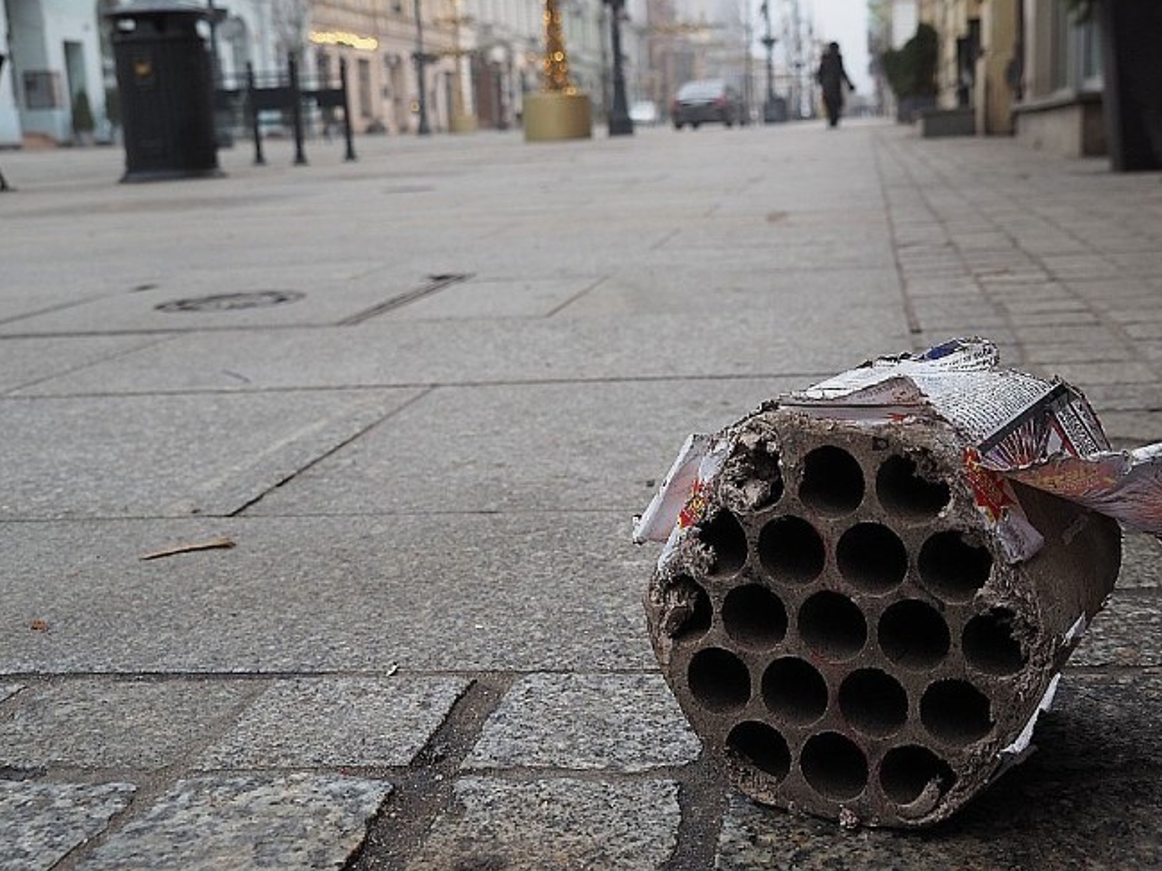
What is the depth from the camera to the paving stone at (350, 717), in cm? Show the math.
Edges: (198, 762), (468, 681)
True span across the view ≈ 28.7 cm
Apparent span = √((468 − 198)² + (762 − 681)²) = 282 px
Focal length ≈ 1460 px
Distance from the camera = focal length × true span / apparent span = 1460 × 28.7 / 282 = 148.6 cm
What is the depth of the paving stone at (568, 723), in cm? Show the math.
Edges: (473, 748), (700, 748)
True span across the view ≈ 22.7 cm
Apparent span = 700 − 473 = 227 px
Distance from the camera = focal length × true span / apparent span = 1460 × 22.7 / 227 = 146.0 cm
